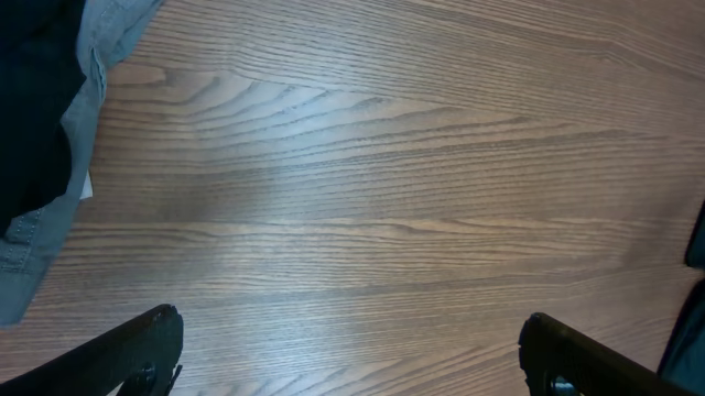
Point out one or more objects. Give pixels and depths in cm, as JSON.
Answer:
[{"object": "grey garment", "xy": [97, 70], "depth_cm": 22.2}]

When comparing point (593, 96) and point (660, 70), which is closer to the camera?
point (593, 96)

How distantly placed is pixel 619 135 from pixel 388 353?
412mm

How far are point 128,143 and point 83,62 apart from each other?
80mm

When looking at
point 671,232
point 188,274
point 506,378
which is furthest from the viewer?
point 671,232

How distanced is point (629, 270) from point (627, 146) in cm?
18.8

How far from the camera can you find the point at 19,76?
16.6 centimetres

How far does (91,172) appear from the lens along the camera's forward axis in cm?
27.0

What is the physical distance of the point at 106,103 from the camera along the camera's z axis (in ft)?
0.871

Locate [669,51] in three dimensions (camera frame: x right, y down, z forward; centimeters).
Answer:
(42.1, -19.8, 47.4)

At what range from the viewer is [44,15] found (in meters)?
0.174

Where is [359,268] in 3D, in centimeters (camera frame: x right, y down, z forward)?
(0.6, 7.1, 36.7)

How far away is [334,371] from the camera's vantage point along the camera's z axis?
37.8cm

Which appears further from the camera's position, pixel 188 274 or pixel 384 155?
pixel 384 155

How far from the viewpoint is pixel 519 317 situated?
46.3 cm

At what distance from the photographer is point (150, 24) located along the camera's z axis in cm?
26.7

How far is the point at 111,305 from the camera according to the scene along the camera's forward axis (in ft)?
0.956

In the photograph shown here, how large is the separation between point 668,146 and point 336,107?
1.646 ft
